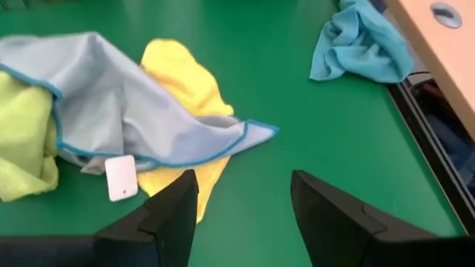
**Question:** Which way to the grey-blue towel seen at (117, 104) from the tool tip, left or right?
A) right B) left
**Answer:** B

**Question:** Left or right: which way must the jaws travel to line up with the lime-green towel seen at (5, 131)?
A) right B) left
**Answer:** B

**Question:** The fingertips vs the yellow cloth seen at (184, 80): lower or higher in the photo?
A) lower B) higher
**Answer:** A

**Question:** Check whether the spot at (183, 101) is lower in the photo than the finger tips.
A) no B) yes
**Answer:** A

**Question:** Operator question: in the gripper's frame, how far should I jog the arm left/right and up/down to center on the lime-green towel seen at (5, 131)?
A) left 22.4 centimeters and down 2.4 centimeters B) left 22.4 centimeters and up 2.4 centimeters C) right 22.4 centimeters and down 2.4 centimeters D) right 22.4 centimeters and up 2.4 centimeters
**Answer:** A

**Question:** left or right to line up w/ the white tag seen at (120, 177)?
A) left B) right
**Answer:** A

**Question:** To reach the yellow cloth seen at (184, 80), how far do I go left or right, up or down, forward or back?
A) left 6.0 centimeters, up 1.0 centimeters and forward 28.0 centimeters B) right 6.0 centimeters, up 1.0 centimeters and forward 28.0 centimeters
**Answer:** A

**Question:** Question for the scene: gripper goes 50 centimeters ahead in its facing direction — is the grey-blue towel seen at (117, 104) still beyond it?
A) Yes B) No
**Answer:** B

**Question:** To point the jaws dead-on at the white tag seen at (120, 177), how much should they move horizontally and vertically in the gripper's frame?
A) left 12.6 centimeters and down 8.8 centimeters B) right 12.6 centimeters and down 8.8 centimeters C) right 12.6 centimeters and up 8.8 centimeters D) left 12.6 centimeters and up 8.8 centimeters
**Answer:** A

